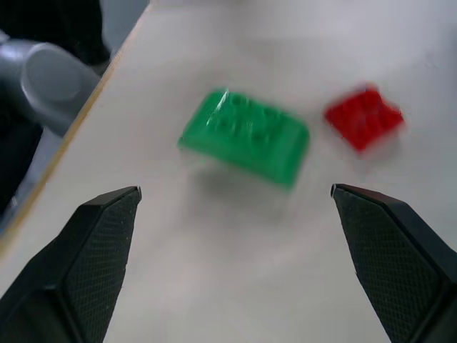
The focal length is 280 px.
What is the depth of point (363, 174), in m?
0.158
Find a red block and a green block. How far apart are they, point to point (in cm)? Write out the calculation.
Red block: at (362, 117), depth ≈ 16.0 cm
Green block: at (251, 135), depth ≈ 14.7 cm
Gap in the image plane ≈ 6.6 cm
Depth gap = 16.0 - 14.7 = 1.3 cm
Straight-line distance = √(gap in the image plane² + depth gap²) = √(6.6² + 1.3²) = 6.7 cm
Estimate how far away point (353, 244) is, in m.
0.090
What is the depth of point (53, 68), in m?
0.322
